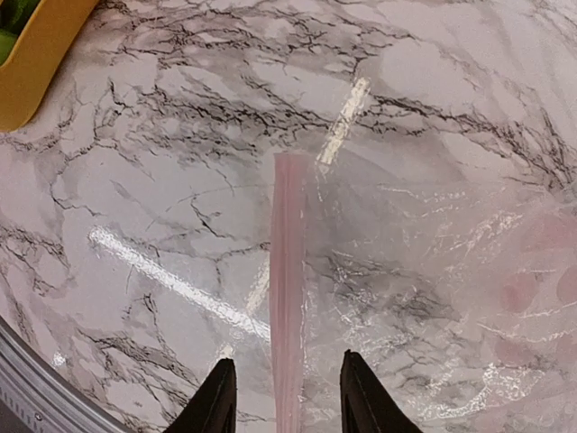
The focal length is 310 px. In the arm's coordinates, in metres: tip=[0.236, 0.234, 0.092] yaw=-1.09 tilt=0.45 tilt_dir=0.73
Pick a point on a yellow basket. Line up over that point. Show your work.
Yellow basket: at (27, 72)
Going straight down, the gripper lands at: (300, 298)
Error right in the picture ≈ -0.189 m
Error up in the picture ≈ 0.155 m
Picture right, in the arm's axes = (cos(yaw), sin(yaw)) = (cos(-1.09), sin(-1.09)) = (0.462, -0.887)
Picture up, in the arm's axes = (-sin(yaw), cos(yaw)) = (0.887, 0.462)
Move = error right * picture right + error up * picture up = -0.189 * (0.462, -0.887) + 0.155 * (0.887, 0.462) = (0.050, 0.239) m
Target = tip + move = (0.236, 0.234) + (0.050, 0.239) = (0.286, 0.473) m
Length of the move = sqrt(0.050^2 + 0.239^2) = 0.244 m
Already lined up (within 0.02 m)? 0.244 >= 0.02, so no
